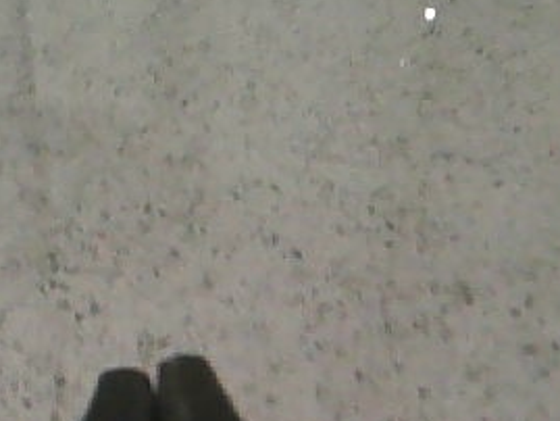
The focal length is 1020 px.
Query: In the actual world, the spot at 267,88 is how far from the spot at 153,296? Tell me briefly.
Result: Just about 111 millimeters.
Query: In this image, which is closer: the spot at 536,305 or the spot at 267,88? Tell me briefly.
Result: The nearer one is the spot at 536,305.
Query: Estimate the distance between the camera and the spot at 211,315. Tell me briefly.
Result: The depth is 247 millimeters.
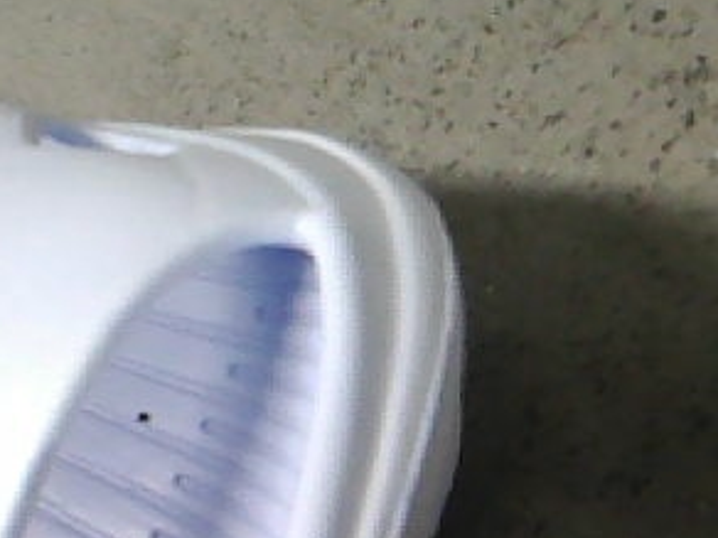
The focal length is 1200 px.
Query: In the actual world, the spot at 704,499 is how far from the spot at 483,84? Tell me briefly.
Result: Just about 108 millimeters.
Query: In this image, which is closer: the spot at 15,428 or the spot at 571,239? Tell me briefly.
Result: The nearer one is the spot at 15,428.
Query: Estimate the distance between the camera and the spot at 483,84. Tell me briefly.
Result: The depth is 254 millimeters.
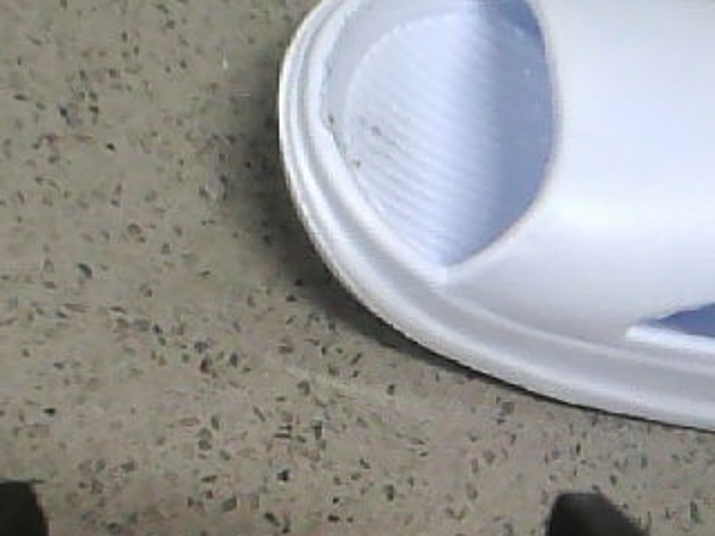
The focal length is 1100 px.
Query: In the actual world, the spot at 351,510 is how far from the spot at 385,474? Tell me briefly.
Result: Just about 10 millimeters.
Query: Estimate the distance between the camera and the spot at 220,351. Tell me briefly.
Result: The depth is 206 millimeters.
